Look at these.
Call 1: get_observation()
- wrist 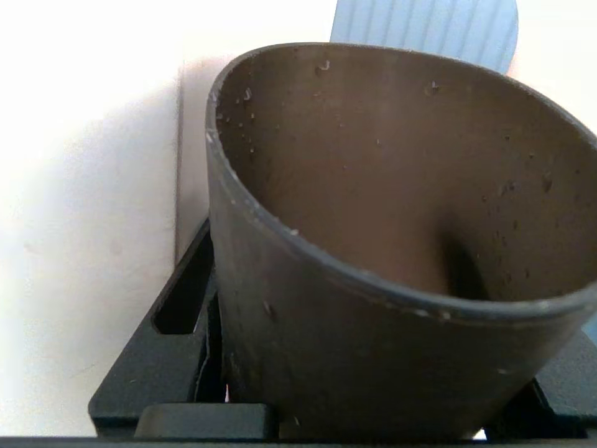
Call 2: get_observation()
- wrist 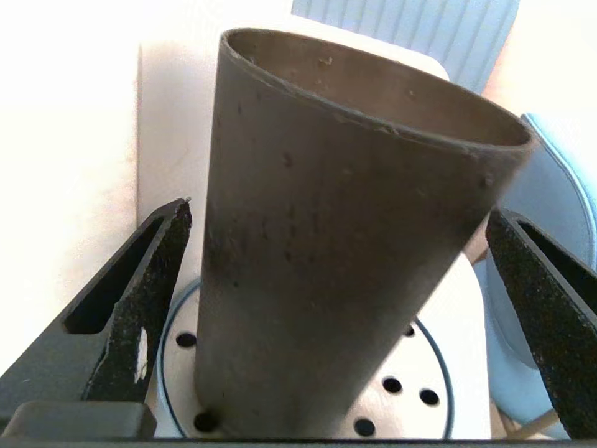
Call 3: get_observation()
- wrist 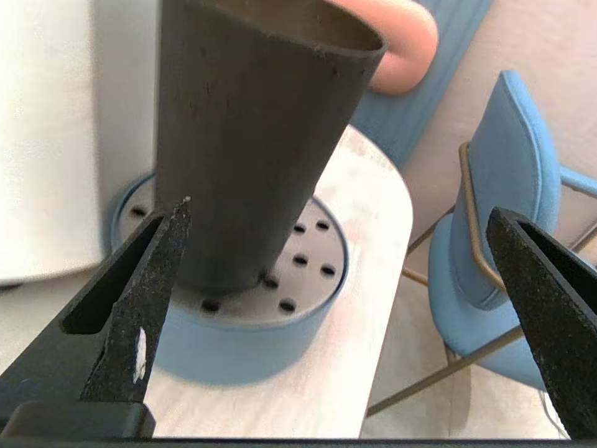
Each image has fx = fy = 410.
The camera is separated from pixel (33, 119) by 15.4 cm.
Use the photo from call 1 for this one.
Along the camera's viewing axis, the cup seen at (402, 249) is 12.8 cm out.
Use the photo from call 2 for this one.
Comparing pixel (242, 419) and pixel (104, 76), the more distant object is pixel (242, 419).
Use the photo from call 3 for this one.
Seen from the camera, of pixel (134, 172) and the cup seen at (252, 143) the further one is pixel (134, 172).
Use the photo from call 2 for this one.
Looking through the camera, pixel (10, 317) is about 12.5 cm away.
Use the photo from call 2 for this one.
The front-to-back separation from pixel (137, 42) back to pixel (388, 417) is 6.4 cm.
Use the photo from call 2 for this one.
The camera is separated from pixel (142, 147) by 11.3 cm.
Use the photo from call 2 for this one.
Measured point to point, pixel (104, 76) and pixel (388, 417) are 15.6 cm apart.
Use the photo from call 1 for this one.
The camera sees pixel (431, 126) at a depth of 11.0 cm.
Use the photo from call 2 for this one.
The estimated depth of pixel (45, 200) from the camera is 10.7 cm.
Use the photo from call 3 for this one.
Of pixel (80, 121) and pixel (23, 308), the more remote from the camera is pixel (23, 308).
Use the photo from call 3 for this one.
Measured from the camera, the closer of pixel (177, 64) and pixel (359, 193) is pixel (177, 64).
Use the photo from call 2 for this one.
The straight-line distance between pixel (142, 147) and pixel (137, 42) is 2.7 cm.
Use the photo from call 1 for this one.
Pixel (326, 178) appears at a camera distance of 12.2 cm.
